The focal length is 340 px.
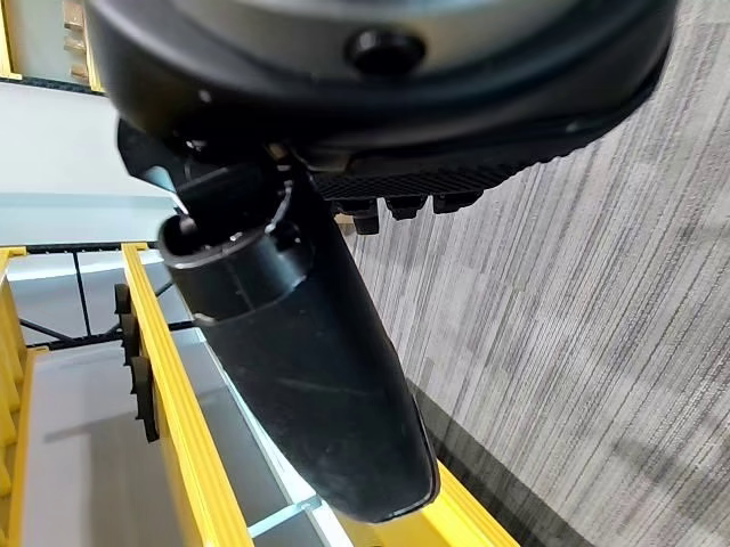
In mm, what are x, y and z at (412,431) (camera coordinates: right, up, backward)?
(14, -45, -106)

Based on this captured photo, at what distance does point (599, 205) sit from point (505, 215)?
0.584 ft

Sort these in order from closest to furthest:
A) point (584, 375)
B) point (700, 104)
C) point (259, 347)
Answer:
point (259, 347) < point (700, 104) < point (584, 375)

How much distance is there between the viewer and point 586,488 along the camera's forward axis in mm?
672

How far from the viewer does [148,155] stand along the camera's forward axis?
0.071 metres

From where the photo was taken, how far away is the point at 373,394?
0.330 ft

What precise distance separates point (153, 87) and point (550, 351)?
78.6 centimetres

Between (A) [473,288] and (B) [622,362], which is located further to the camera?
(A) [473,288]

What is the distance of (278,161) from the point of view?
0.234 feet

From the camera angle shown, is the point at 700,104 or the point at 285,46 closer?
the point at 285,46

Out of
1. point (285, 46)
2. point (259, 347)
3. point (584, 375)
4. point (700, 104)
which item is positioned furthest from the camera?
point (584, 375)

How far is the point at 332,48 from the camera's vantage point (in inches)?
1.94

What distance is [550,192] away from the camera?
66.4 centimetres

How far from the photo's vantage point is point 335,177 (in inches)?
2.93

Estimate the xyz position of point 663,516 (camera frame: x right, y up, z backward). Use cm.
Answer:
(50.3, -39.5, -57.2)

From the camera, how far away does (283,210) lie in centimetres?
7.6

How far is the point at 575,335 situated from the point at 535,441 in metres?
0.261

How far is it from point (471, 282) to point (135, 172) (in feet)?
2.684

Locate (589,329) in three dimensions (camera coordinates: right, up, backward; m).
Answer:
(0.414, -0.085, -0.640)

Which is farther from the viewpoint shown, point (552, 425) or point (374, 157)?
point (552, 425)

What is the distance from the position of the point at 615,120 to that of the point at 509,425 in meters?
0.862

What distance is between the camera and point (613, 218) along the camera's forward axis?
0.588 metres

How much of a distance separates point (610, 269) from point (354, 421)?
2.177 ft
